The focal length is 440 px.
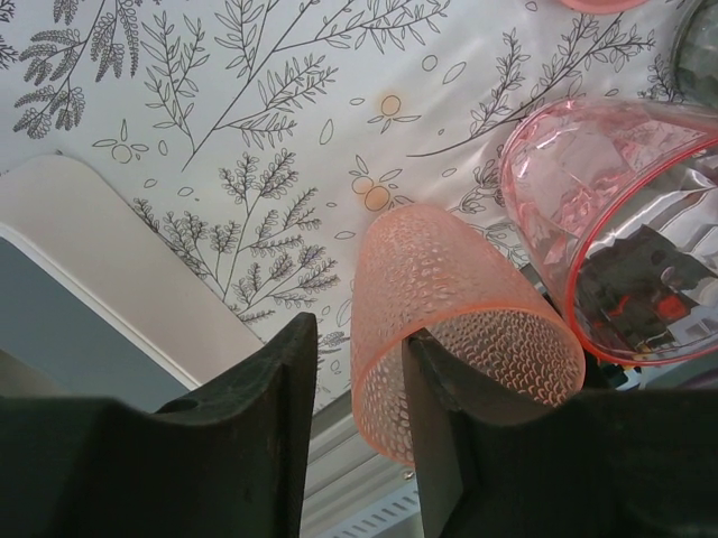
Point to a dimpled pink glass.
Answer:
(449, 325)

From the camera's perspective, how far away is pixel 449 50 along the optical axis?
175 millimetres

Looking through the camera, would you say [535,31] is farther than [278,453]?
Yes

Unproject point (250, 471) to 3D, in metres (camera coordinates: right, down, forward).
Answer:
(-0.015, 0.030, 0.065)

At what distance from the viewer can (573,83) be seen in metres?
0.187

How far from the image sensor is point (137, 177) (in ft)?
0.632

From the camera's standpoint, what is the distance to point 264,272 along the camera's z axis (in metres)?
0.225

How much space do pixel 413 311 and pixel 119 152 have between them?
0.145m

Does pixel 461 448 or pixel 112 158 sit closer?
pixel 461 448

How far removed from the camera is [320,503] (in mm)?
345

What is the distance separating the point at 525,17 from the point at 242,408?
0.180m

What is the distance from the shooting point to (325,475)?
326mm

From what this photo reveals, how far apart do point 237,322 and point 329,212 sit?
0.080 metres

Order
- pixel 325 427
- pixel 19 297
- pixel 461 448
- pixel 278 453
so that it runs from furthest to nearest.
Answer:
pixel 325 427, pixel 19 297, pixel 278 453, pixel 461 448

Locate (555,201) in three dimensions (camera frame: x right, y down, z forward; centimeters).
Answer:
(6.8, -2.3, 14.8)

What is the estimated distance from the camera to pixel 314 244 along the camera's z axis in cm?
21.9

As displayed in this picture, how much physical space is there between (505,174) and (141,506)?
194 millimetres

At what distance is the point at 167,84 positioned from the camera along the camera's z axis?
0.173 metres
